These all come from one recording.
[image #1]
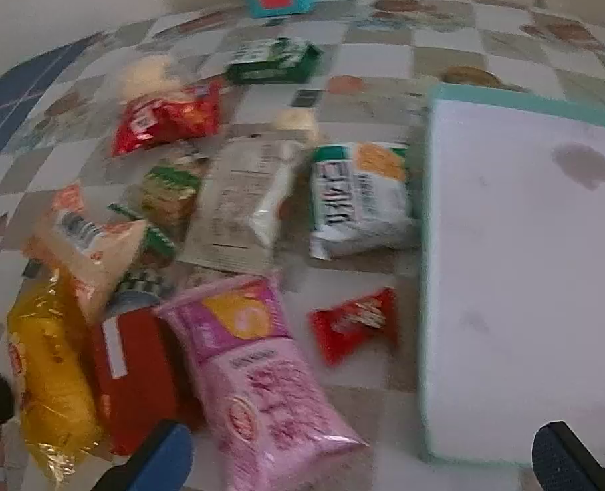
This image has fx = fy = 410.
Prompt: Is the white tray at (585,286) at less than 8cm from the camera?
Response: no

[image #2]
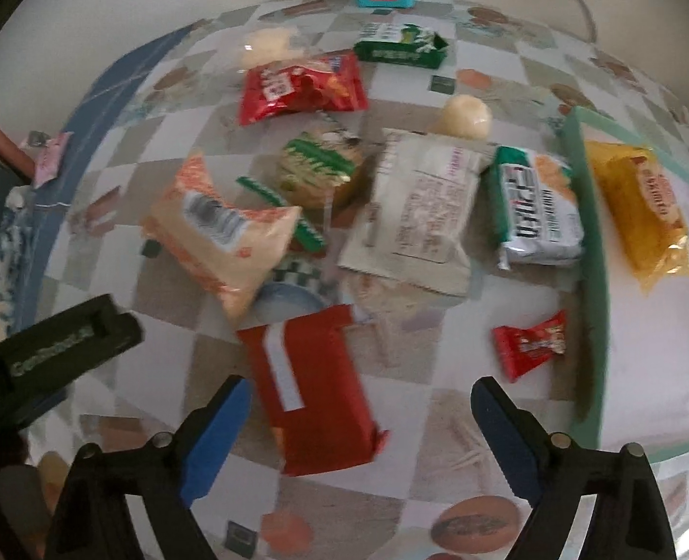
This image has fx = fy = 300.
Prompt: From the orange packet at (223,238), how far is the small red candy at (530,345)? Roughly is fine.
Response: 15cm

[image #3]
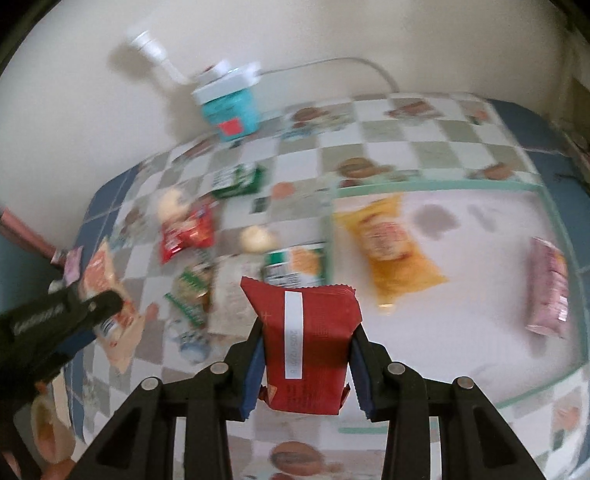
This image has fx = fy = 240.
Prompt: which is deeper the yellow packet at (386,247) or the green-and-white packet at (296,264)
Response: the green-and-white packet

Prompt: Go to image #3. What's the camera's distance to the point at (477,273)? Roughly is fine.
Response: 19cm

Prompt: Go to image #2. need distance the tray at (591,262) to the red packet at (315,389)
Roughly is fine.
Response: 16cm

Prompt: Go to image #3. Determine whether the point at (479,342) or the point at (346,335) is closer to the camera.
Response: the point at (346,335)

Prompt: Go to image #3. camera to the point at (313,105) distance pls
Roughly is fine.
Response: 40cm

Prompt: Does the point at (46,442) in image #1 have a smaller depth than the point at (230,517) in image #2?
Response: no

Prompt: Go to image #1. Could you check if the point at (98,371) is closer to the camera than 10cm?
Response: no

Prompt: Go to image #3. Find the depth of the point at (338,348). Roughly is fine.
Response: 9cm

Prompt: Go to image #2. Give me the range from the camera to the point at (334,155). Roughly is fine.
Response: 15cm

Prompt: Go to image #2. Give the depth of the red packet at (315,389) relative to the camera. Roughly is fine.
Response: 11cm

